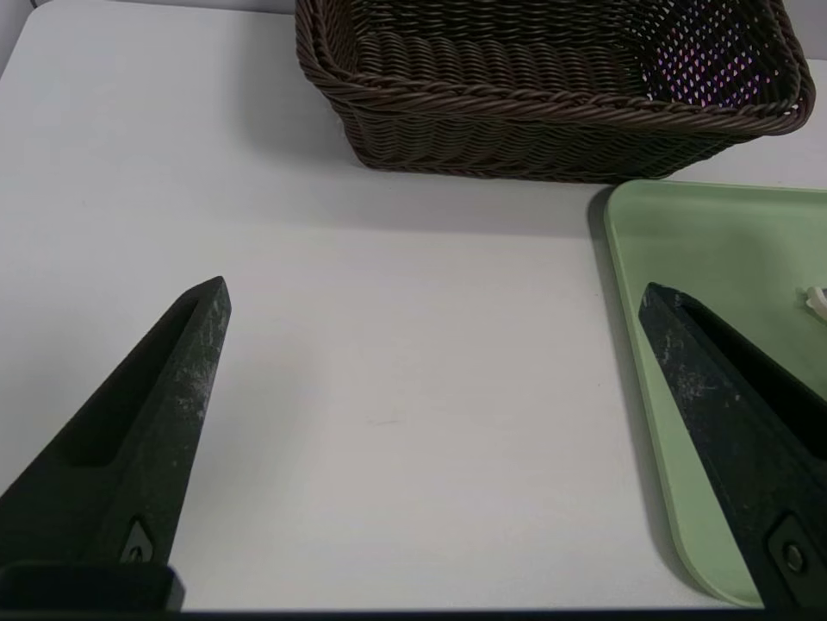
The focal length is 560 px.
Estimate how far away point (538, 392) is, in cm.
32.2
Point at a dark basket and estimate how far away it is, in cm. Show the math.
Location: (557, 104)
Edge pixels: (321, 90), (814, 90)
Span in pixels = 814 - 321 = 493 px
Physical span ~ 27.9 cm
Depth = focal length * physical span / span in pixels = 560 * 27.9 / 493 = 31.7 cm
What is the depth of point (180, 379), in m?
0.094
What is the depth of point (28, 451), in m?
0.282
